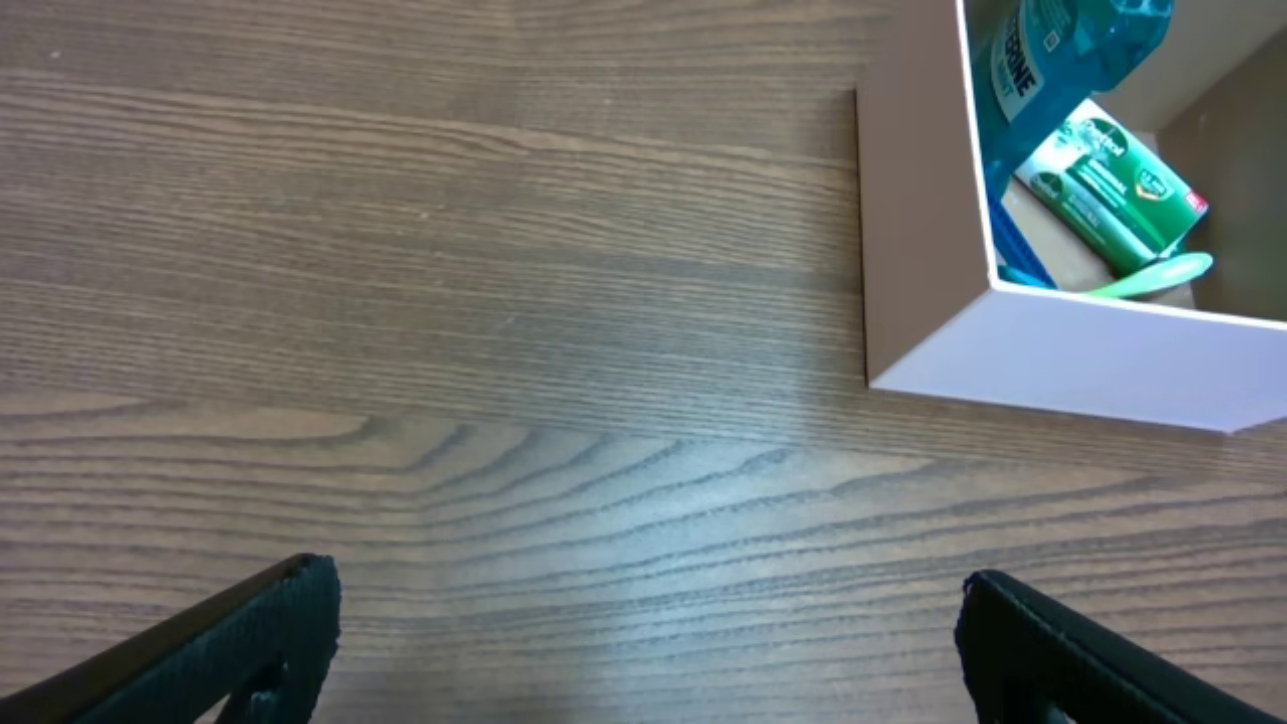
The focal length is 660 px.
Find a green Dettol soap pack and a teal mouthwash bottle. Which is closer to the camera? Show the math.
Green Dettol soap pack: pixel (1096, 173), depth ≈ 32.9 cm
Teal mouthwash bottle: pixel (1066, 47), depth ≈ 24.1 cm
Comparison: 24.1 < 32.9
Answer: teal mouthwash bottle
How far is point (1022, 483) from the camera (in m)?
0.297
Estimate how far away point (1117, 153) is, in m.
0.332
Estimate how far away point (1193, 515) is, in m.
0.299
